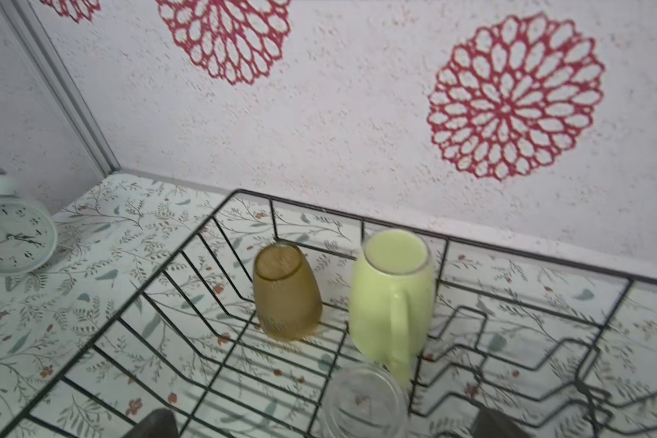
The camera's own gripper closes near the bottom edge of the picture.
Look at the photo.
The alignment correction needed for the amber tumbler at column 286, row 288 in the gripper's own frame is 4cm left and 8cm down.
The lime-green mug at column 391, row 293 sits 17cm from the gripper's fingertips.
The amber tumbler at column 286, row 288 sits 21cm from the gripper's fingertips.
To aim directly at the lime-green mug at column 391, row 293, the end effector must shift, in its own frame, down.
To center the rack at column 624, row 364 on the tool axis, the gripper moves 30cm right and 15cm down.
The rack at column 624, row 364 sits 38cm from the gripper's fingertips.
